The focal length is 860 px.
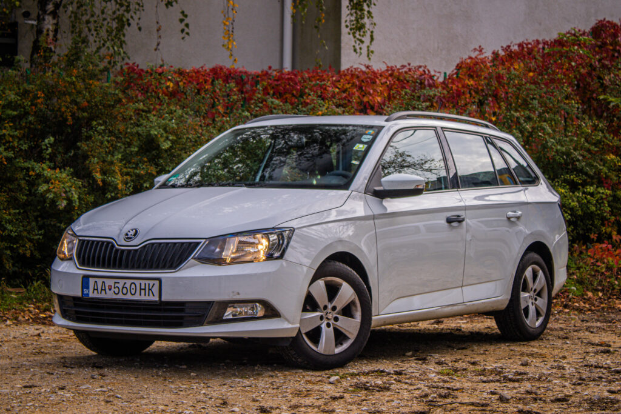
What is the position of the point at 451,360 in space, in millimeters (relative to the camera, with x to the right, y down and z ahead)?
(1050, 1147, 6379)

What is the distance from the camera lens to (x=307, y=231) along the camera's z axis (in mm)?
5371

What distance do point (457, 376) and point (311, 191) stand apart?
158 cm

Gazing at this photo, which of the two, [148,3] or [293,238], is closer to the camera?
[293,238]

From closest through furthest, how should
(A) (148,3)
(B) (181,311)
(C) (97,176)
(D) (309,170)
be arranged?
1. (B) (181,311)
2. (D) (309,170)
3. (C) (97,176)
4. (A) (148,3)

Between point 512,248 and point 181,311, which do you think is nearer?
point 181,311

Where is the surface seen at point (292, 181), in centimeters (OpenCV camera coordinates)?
(-13, -18, 605)

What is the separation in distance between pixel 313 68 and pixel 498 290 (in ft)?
30.8

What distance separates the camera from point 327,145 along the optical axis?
249 inches

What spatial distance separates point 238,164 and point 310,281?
1466 millimetres

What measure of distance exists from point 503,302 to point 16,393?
13.0 feet

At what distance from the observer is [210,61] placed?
16.2 m

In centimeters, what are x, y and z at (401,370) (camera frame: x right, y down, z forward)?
(62, 112, 586)

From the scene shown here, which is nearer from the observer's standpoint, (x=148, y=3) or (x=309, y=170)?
(x=309, y=170)

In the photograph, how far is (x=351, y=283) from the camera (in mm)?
5617

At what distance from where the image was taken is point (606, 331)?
8.22 meters

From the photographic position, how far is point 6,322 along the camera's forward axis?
829cm

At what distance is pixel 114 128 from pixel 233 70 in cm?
258

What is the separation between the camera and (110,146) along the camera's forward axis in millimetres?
9633

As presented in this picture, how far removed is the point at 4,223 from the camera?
9.05 m

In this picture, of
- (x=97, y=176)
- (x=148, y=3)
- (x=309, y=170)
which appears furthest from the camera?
(x=148, y=3)

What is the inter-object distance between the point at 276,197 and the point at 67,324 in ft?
5.29

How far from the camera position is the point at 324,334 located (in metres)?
5.51
